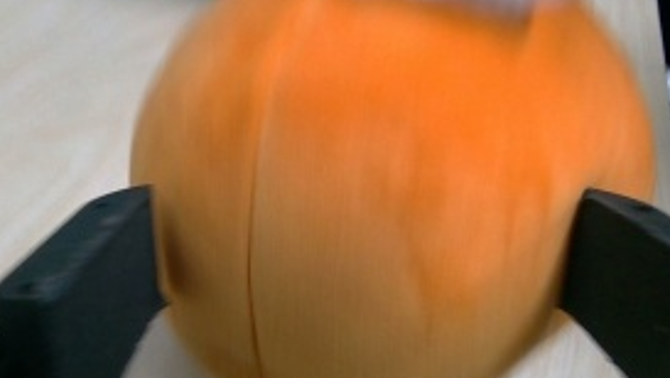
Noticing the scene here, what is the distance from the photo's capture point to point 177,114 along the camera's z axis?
8.4 centimetres

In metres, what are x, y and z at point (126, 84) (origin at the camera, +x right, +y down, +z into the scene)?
(-0.089, -0.044, 0.221)

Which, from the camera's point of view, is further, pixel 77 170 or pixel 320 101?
pixel 77 170

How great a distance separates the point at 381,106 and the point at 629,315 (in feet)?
0.156

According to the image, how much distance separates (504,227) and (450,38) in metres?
0.032

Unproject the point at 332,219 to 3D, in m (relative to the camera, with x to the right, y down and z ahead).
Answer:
(0.000, 0.004, 0.073)

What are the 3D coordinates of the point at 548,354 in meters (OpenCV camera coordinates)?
(0.068, 0.053, 0.174)

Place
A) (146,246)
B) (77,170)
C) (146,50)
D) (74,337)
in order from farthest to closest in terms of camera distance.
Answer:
(146,50)
(77,170)
(146,246)
(74,337)

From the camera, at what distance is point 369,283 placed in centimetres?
7.5

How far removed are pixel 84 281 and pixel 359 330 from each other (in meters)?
0.038

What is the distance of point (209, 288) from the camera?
0.082 m

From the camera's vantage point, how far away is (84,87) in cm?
21.6

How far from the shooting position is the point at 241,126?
0.247 feet

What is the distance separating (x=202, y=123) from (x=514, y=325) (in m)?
0.058

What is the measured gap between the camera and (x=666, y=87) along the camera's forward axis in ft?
0.938

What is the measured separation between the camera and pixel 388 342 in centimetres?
7.8

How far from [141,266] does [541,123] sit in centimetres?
6.9

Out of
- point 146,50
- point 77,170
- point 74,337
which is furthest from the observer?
point 146,50

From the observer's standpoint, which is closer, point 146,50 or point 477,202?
point 477,202

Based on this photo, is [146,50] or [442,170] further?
[146,50]

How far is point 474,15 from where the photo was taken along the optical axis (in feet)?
0.273

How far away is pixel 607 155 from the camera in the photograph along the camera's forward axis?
93mm
